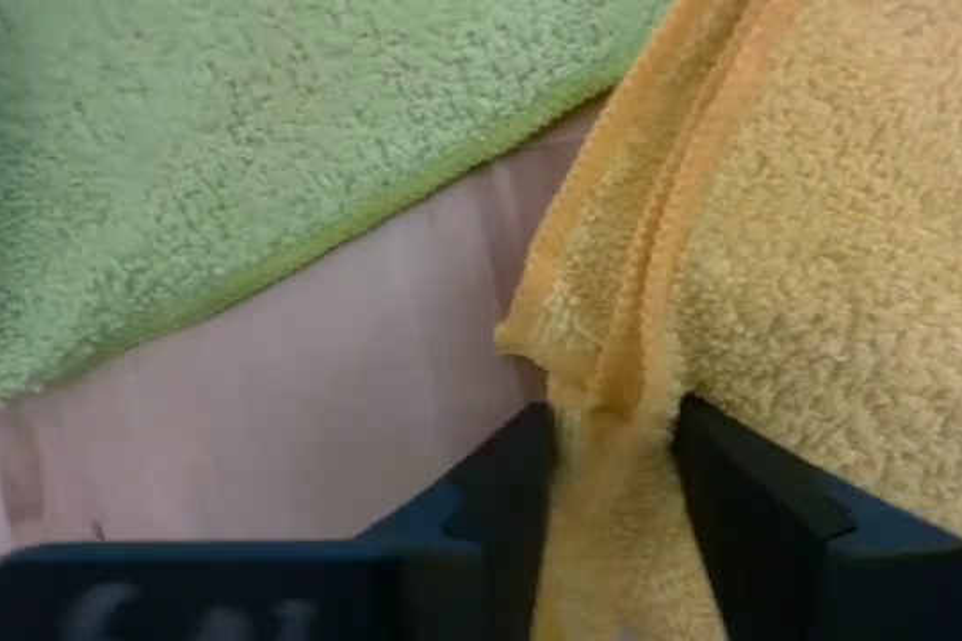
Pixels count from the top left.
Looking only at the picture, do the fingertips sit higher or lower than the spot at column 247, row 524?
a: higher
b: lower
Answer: a
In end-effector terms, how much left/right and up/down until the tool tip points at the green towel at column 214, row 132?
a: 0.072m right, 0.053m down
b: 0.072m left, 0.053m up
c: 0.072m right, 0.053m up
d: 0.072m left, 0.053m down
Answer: b
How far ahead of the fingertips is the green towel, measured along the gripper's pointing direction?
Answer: 0.011m
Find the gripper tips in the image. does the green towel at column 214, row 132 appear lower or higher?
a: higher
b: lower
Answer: a
